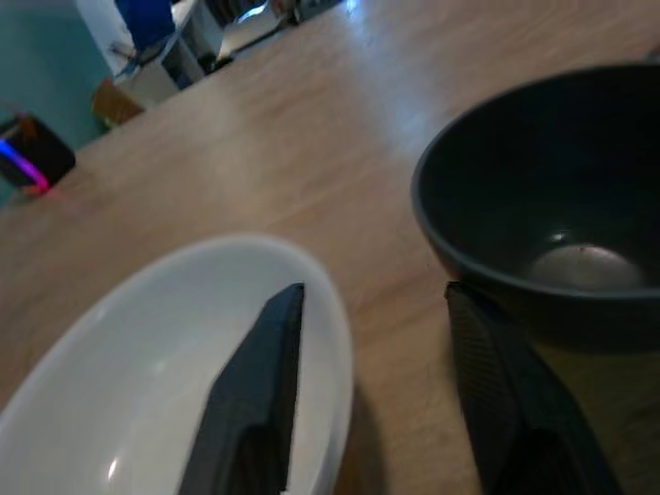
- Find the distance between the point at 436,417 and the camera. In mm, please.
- About 144 mm from the camera.
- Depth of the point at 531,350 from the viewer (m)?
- It's roughly 0.077 m from the lens.
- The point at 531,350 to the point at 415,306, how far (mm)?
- Estimated: 106 mm.
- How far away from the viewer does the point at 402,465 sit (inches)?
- It's about 5.4 in away.
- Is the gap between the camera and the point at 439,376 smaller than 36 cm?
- yes
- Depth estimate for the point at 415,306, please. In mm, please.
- Estimated at 183 mm.
